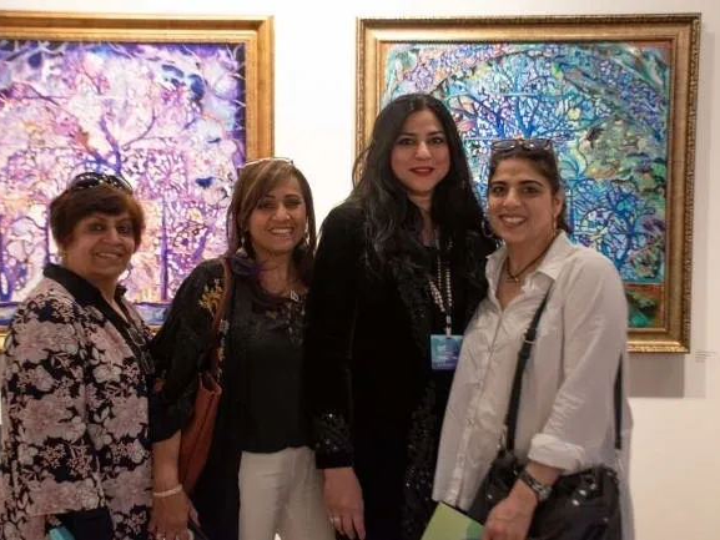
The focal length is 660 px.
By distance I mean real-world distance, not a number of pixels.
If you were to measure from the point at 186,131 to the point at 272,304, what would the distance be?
1.10 meters

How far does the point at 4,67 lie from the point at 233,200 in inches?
53.7

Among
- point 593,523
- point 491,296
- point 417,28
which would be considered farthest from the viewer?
point 417,28

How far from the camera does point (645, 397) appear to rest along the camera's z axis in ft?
8.66

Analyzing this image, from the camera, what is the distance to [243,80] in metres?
2.49

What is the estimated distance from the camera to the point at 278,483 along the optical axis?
171 centimetres

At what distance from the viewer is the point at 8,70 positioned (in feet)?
8.08

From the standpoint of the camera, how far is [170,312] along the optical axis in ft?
5.56

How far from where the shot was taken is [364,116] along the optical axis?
249cm

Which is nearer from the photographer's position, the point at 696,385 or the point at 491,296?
the point at 491,296

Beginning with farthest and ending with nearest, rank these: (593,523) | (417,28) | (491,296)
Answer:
1. (417,28)
2. (491,296)
3. (593,523)

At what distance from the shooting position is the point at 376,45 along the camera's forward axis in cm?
248

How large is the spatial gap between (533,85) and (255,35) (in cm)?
107

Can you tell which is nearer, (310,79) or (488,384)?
(488,384)

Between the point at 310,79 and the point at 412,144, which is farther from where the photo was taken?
the point at 310,79

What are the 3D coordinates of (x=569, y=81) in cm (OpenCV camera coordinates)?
(79, -71, 251)

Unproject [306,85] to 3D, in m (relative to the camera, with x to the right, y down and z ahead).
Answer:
(-0.21, -0.71, 2.52)

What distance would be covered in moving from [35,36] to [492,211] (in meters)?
1.94

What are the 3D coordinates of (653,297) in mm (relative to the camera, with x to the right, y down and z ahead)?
(1123, 105, 2552)

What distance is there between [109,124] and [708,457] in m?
2.71

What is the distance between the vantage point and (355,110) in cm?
251

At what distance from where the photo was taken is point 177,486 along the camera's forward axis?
1.59m

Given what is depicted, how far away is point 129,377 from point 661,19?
7.37ft
